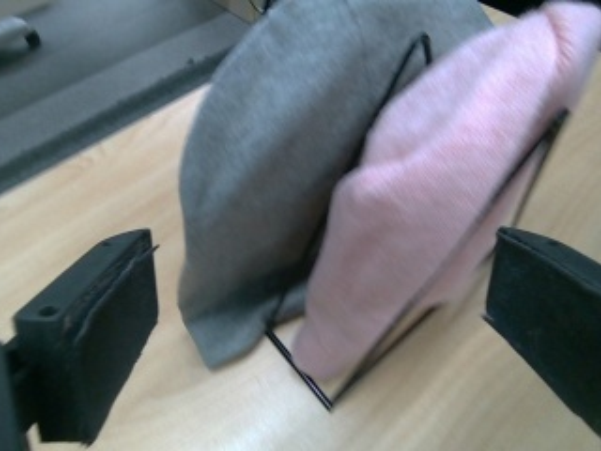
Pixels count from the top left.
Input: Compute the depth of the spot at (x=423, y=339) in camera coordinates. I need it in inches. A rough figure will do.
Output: 11
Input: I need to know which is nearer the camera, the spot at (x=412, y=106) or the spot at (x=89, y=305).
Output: spot at (x=89, y=305)
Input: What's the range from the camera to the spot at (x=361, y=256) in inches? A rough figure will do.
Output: 7
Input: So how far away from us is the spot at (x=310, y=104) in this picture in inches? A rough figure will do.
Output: 7
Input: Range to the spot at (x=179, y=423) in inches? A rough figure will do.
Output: 10
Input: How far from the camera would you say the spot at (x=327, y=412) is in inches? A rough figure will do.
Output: 10
